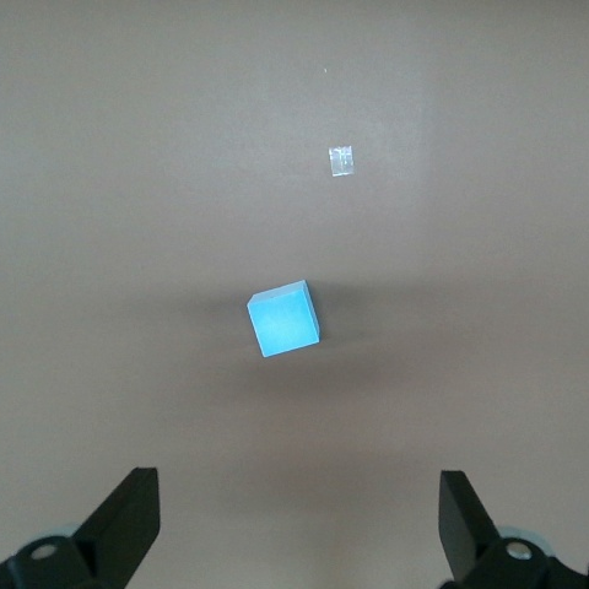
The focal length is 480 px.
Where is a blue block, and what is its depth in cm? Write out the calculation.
Position in the image: (282, 313)
Edge pixels: (254, 327), (313, 310)
Apparent size = √((313 − 254)² + (327 − 310)²) = 61 px
Real size ≈ 6.4 cm
Depth = focal length × real size / apparent size = 480 × 6.4 / 61 = 50.4 cm
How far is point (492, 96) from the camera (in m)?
0.51
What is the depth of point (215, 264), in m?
0.54
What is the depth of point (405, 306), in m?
0.56
